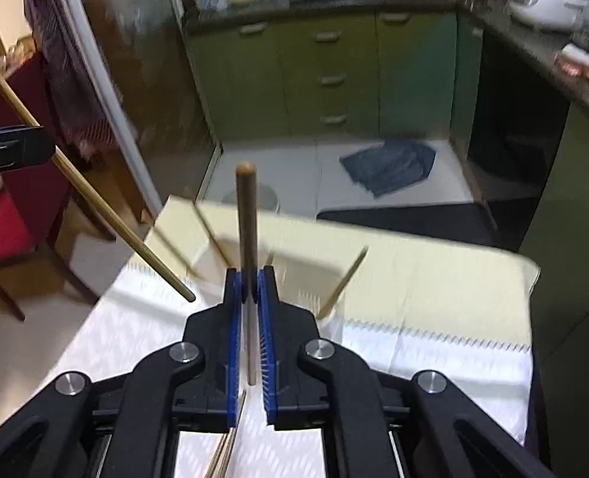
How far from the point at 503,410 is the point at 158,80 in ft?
4.909

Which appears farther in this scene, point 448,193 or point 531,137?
point 448,193

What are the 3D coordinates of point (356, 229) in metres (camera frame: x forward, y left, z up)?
(0.571, -0.098, 0.013)

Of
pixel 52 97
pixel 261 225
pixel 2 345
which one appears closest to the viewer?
pixel 261 225

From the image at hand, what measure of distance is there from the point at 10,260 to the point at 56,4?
0.951m

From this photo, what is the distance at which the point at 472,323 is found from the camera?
0.435m

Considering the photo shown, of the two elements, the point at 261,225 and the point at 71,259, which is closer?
the point at 261,225

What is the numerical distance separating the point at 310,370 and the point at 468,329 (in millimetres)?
427

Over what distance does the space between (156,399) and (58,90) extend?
4.567 ft

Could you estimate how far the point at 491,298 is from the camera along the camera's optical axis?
45.4 centimetres

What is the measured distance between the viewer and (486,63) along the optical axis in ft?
3.826

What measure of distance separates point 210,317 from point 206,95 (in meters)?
1.854

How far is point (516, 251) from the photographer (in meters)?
1.158

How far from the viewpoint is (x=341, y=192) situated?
1700 millimetres

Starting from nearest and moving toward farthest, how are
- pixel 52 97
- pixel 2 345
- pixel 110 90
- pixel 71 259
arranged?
pixel 110 90 → pixel 52 97 → pixel 2 345 → pixel 71 259

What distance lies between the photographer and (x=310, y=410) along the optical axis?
72 mm

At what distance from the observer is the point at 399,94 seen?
65.40 inches

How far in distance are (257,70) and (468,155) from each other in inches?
43.68

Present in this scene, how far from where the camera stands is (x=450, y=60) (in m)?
1.484

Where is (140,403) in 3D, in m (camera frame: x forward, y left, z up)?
(0.065, 0.030, -0.035)

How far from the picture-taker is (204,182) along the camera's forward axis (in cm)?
181.3

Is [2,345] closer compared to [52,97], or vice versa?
[52,97]

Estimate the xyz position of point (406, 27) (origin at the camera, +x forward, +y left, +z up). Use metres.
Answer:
(1.390, -0.543, 0.930)
